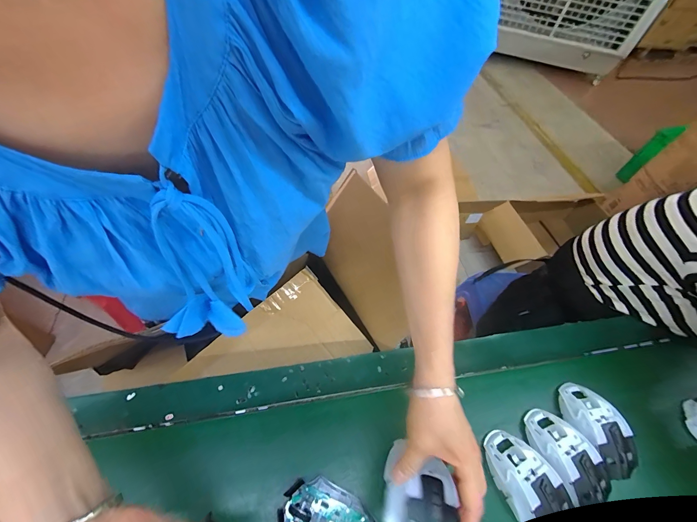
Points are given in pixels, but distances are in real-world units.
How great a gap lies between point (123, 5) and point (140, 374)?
2.196 ft

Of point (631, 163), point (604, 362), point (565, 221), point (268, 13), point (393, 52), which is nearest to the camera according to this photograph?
point (268, 13)

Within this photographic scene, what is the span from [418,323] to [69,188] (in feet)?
0.959

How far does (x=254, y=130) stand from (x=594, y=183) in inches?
91.59

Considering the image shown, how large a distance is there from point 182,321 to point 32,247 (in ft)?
0.346

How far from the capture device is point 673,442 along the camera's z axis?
17.32 inches

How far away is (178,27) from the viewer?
5.15 inches

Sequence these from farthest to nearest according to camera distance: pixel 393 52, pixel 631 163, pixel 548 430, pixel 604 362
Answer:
1. pixel 631 163
2. pixel 604 362
3. pixel 548 430
4. pixel 393 52

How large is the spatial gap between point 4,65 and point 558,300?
0.812 metres

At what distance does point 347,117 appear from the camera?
0.168 meters

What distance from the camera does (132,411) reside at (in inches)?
15.50

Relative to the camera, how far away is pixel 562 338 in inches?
19.86

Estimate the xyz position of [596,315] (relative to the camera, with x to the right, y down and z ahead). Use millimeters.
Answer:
(475, 104, 577)

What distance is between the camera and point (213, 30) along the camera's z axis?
0.438 ft

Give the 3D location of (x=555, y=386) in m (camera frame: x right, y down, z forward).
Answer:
(0.321, 0.195, 0.468)

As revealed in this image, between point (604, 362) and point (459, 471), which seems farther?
point (604, 362)

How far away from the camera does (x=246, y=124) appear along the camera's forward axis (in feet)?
0.570

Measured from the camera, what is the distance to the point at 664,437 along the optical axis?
44.6 cm

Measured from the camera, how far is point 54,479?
230mm

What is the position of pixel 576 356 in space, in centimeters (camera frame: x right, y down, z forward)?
(37.3, 15.6, 49.3)

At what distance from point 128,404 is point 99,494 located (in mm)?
178

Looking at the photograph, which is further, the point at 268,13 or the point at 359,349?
the point at 359,349

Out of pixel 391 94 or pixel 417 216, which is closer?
pixel 391 94
